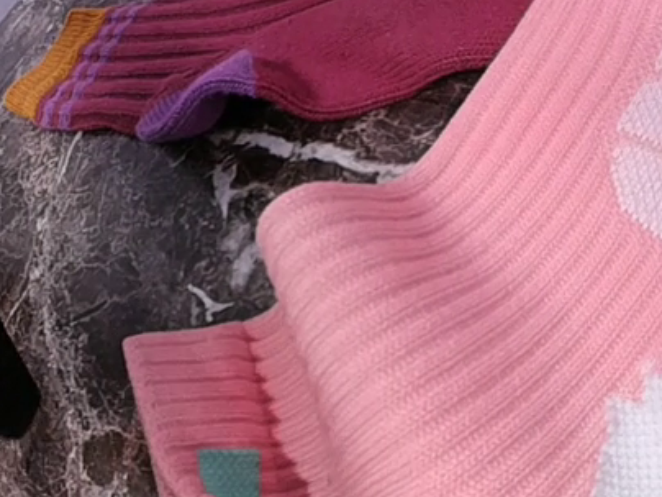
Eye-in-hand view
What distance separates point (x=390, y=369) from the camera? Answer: Point (x=390, y=369) sits about 78 millimetres away.
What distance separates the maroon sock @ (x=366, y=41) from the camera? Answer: The maroon sock @ (x=366, y=41) sits about 145 millimetres away.
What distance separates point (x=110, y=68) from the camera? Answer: Point (x=110, y=68) sits about 217 millimetres away.
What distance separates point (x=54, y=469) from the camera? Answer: Point (x=54, y=469) sits about 140 millimetres away.
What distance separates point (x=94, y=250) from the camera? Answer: Point (x=94, y=250) sits about 176 millimetres away.
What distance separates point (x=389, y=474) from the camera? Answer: Point (x=389, y=474) sits about 74 millimetres away.
